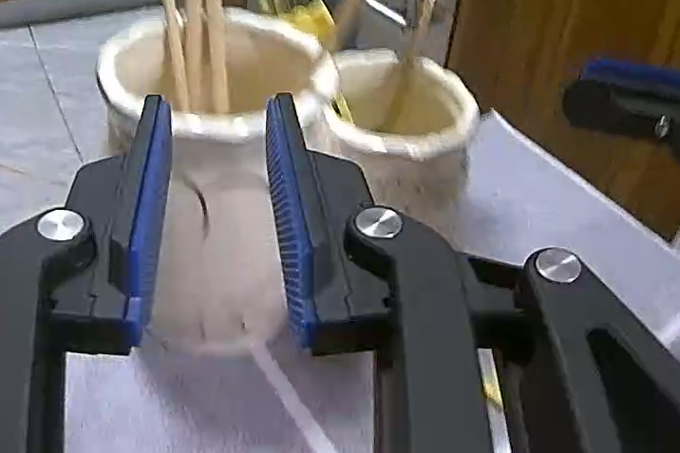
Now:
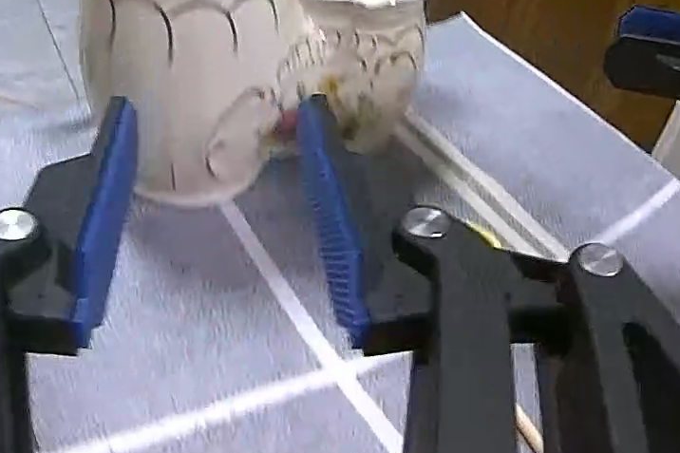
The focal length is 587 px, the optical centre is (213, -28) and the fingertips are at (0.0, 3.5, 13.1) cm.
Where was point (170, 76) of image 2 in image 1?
[205, 248]
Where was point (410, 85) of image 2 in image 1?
[453, 223]
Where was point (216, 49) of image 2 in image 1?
[255, 224]
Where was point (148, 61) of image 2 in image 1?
[181, 226]
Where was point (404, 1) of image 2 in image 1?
[453, 147]
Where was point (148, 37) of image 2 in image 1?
[181, 205]
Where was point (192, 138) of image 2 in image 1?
[226, 301]
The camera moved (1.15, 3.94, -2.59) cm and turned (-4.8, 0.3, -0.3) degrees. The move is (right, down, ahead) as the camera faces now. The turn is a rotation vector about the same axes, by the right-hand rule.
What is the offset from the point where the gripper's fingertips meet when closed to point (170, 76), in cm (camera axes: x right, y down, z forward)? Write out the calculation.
Match in image 1: (205, 248)
Lens distortion: too large to triangulate
Depth ≈ 21.4 cm
Right of the camera = (x - centre x) × depth / focal length = (170 - 213) × 21.4 / 587 = -1.6 cm
Down from the camera = (y - centre y) × depth / focal length = (76 - (-28)) × 21.4 / 587 = 3.8 cm
From the fingertips = (right, down, depth) - fingertips = (-1.6, 3.8, 21.4) - (0.0, 3.5, 13.1) = (-1.6, 0.3, 8.3) cm
Between the fingers? no
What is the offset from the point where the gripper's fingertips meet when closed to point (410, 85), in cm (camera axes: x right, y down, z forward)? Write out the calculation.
Match in image 1: (453, 223)
Lens distortion: too large to triangulate
Depth ≈ 26.9 cm
Right of the camera ≈ 9.5 cm
Down from the camera ≈ 5.5 cm
From the fingertips = (right, down, depth) - fingertips = (9.5, 5.5, 26.9) - (0.0, 3.5, 13.1) = (9.5, 2.0, 13.8) cm
Between the fingers? no
